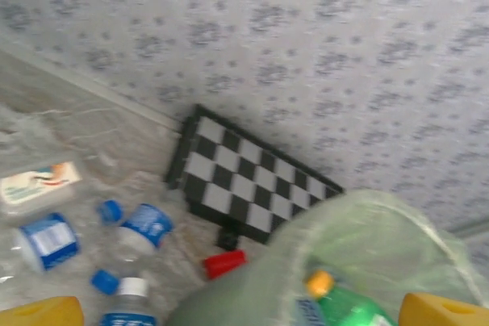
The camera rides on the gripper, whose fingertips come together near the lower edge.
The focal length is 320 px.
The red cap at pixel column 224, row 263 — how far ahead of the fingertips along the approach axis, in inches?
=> 12.2 in ahead.
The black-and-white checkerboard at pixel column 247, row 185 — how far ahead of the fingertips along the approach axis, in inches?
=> 16.3 in ahead.
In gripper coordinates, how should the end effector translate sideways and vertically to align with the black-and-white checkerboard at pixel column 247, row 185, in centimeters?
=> You'd move 1.5 cm to the right and 14.4 cm down.
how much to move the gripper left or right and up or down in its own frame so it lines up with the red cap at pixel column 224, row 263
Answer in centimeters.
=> To center the red cap at pixel column 224, row 263 on the tool axis, the gripper moves 2.0 cm to the left and 22.2 cm down.
